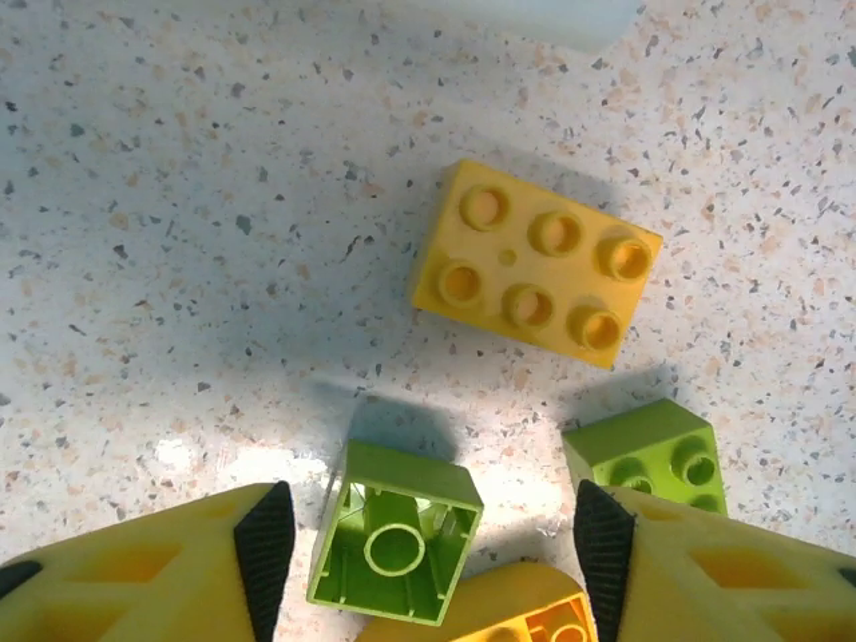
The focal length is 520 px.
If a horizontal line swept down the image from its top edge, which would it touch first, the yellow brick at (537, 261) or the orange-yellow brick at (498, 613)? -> The yellow brick
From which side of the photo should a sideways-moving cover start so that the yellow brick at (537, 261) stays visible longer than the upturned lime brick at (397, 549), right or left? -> Left
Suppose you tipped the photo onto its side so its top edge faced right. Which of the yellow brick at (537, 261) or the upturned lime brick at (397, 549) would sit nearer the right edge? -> The yellow brick
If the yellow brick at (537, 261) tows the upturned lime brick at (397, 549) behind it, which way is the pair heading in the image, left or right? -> Right
